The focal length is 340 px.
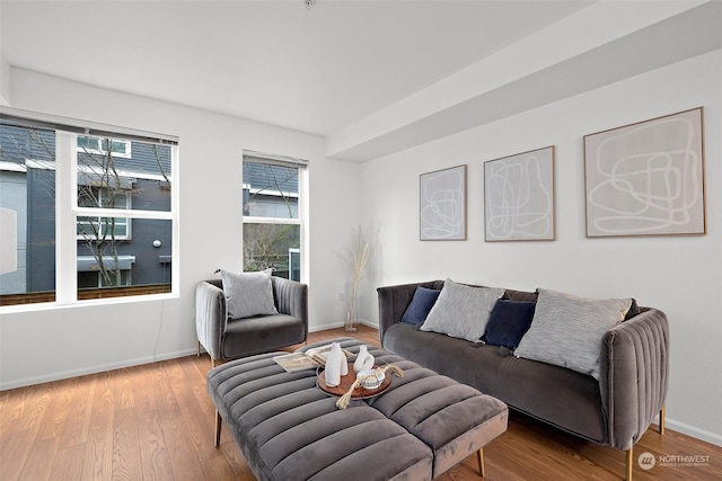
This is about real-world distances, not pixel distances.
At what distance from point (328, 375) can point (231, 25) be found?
7.35 ft

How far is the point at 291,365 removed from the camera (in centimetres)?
197

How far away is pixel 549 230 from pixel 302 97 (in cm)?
252

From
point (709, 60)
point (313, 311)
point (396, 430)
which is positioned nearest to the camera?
point (396, 430)

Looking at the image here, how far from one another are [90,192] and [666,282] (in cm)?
466

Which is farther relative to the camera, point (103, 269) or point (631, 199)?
point (103, 269)

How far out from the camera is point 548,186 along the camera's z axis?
2746 mm

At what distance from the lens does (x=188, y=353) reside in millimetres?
3494

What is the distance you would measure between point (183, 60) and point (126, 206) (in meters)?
1.60

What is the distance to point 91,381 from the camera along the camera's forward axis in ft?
9.36

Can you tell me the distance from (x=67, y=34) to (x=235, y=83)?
1.12 meters

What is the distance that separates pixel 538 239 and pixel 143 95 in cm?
383

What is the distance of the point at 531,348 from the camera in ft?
6.97

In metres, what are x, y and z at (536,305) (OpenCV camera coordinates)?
(1.23, 0.46, 2.35)

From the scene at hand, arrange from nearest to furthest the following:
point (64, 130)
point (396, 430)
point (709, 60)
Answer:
point (396, 430) < point (709, 60) < point (64, 130)

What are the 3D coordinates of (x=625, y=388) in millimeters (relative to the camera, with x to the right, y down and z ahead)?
(1268, 708, 1614)

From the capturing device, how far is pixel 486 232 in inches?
127

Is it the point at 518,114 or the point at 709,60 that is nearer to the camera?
the point at 709,60

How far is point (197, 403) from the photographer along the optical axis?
8.11ft

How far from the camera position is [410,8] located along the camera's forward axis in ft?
6.65

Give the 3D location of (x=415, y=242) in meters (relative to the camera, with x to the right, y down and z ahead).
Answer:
(0.66, 0.03, 4.05)

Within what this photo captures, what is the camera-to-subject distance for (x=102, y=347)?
3062mm

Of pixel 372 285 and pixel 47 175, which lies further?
pixel 372 285
